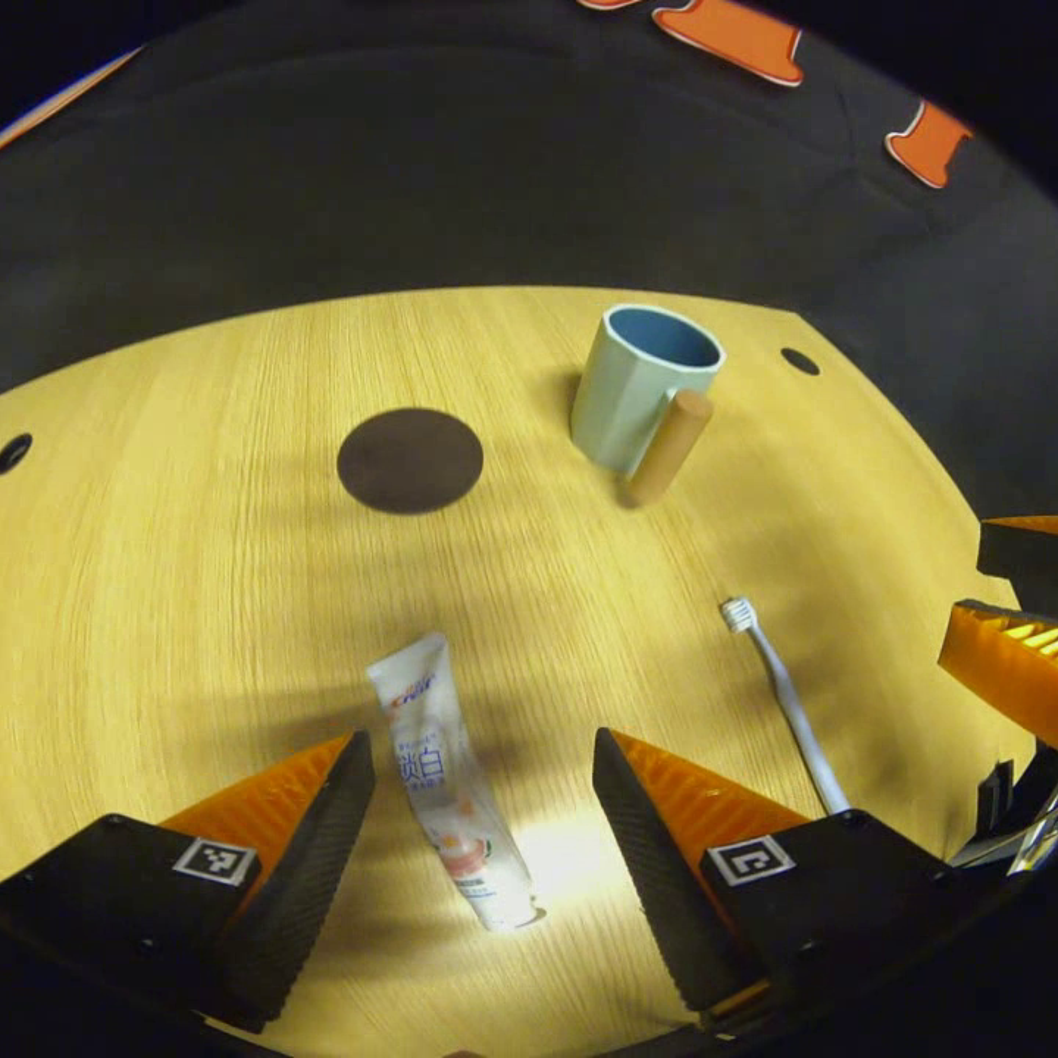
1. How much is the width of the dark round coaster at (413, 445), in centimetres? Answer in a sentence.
A grasp on the dark round coaster at (413, 445) requires a jaw opening of about 8.1 cm.
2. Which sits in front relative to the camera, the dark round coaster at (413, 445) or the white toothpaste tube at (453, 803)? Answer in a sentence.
The dark round coaster at (413, 445) and the white toothpaste tube at (453, 803) differ in depth, and the closer of them is the white toothpaste tube.
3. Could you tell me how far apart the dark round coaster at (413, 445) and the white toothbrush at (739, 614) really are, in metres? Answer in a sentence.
The white toothbrush at (739, 614) lies at a distance from the dark round coaster at (413, 445) of about 0.204 m.
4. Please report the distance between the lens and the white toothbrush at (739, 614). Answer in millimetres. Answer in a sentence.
From the viewpoint of this photo, the white toothbrush at (739, 614) is 211 mm away.
